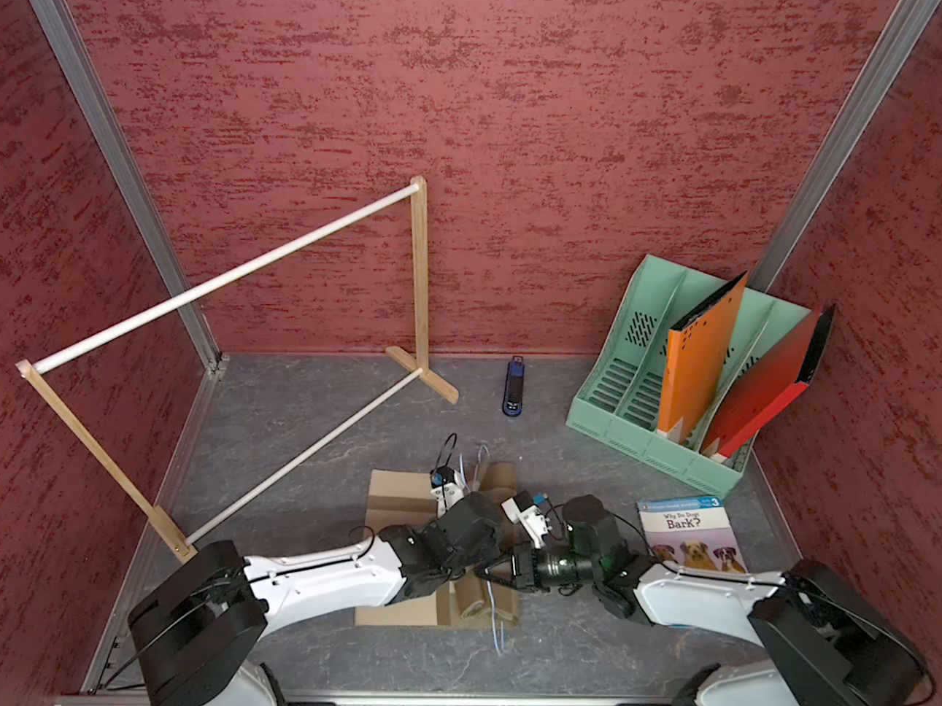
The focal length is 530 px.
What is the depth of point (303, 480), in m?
1.028
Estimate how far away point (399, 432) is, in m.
1.101
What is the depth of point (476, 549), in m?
0.670
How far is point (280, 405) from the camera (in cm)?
114.7
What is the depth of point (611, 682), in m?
0.803
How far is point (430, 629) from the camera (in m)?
0.841
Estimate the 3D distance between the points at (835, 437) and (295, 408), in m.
1.016
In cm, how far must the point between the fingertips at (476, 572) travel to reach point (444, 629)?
11.8
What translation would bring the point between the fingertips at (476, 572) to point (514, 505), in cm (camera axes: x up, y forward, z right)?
10.3, 0.4, 5.9
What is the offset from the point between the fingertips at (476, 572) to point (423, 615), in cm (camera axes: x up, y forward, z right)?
-8.2, 3.9, -8.2
